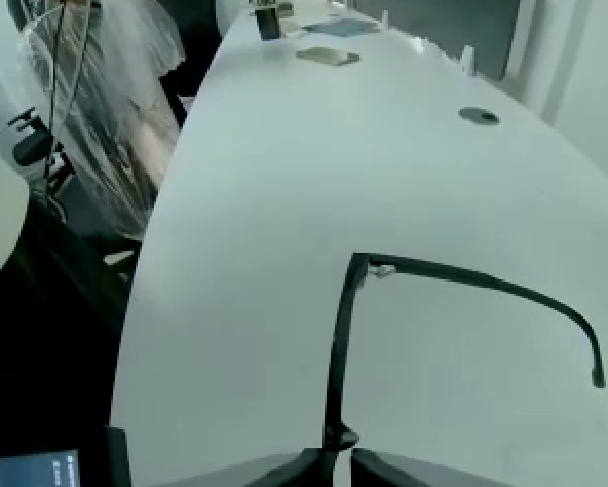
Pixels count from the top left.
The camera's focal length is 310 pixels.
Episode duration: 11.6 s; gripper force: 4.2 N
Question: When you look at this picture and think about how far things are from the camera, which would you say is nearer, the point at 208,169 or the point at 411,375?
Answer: The point at 411,375 is closer.

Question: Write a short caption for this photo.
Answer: Black glasses on a long white table

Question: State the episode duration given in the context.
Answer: 11.6 s

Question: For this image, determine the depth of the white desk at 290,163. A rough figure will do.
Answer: I'd estimate 0.38 m.

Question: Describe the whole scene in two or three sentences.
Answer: A long white table stretches away from the camera, with a pair of black-framed glasses resting on its near end. A few small items sit at the far end, and a round grey piece is on the right side of the tabletop. To the left, something wrapped in clear plastic stands beside the table.

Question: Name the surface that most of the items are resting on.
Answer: A long white tabletop

